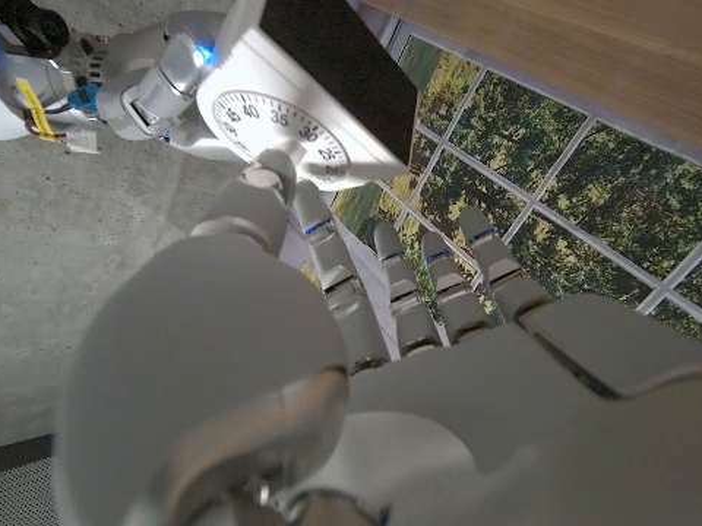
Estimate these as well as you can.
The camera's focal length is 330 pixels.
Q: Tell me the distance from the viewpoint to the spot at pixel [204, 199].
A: About 101.7 centimeters.
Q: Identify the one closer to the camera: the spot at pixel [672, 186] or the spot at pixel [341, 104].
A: The spot at pixel [341, 104].
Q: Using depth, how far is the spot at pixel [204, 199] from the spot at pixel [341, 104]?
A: About 99.7 centimeters.
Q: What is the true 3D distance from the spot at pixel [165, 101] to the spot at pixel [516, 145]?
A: About 50.0 centimeters.
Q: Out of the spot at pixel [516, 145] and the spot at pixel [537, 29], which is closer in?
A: The spot at pixel [537, 29].
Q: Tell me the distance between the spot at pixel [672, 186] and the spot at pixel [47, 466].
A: About 173.6 centimeters.
